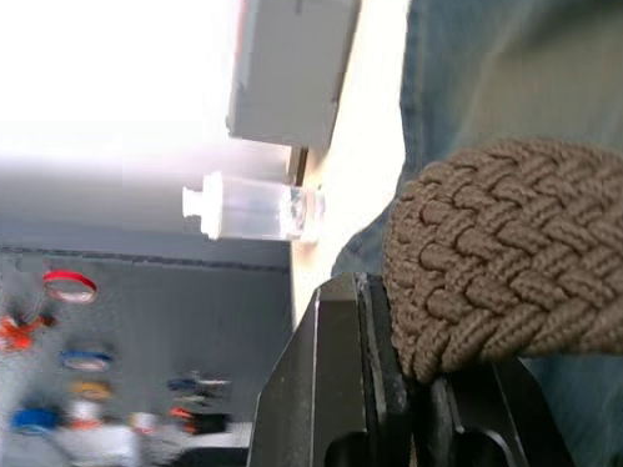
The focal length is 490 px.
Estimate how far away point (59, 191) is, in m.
0.892
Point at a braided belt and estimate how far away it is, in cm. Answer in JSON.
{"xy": [526, 247], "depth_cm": 5.9}
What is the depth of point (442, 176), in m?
0.070
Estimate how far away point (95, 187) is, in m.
0.885
